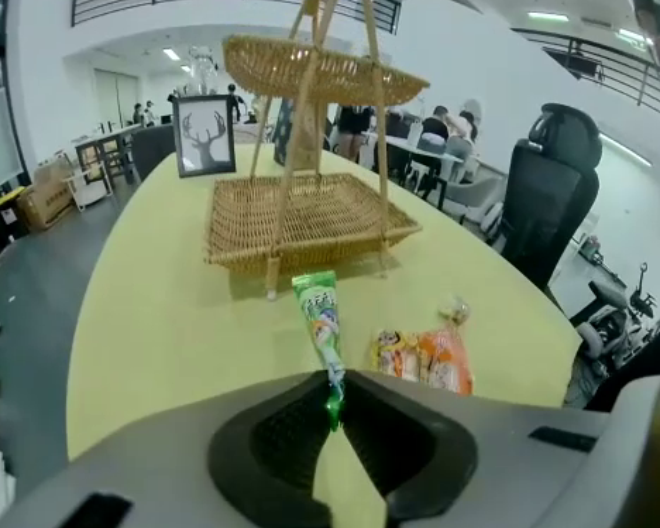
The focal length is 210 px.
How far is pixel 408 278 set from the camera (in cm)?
27.7

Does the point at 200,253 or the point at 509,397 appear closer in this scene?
the point at 509,397

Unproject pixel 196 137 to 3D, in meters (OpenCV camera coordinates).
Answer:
(-0.339, -0.326, 0.450)

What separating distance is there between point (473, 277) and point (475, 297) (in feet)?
0.156

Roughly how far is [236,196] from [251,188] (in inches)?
1.24

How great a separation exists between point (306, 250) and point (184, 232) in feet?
0.725

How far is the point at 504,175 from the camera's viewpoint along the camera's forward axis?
202.7cm

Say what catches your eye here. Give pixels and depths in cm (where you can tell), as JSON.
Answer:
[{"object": "wicker basket", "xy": [306, 219], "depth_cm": 32.0}, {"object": "green sachet", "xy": [323, 319]}, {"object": "orange packet", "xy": [429, 359]}]

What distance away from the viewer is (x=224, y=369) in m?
0.157

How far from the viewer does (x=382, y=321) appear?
21.9 centimetres

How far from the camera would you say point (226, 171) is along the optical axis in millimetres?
518

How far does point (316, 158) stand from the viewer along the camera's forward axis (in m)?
0.565

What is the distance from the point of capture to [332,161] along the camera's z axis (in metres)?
0.726

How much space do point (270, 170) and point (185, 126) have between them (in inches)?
9.99

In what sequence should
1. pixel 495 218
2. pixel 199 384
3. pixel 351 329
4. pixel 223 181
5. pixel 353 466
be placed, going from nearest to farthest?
pixel 353 466 < pixel 199 384 < pixel 351 329 < pixel 223 181 < pixel 495 218

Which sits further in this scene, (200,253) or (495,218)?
(495,218)

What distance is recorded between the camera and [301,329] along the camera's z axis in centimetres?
20.0

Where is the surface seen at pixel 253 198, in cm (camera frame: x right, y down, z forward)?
(-13.0, -11.2, 34.4)
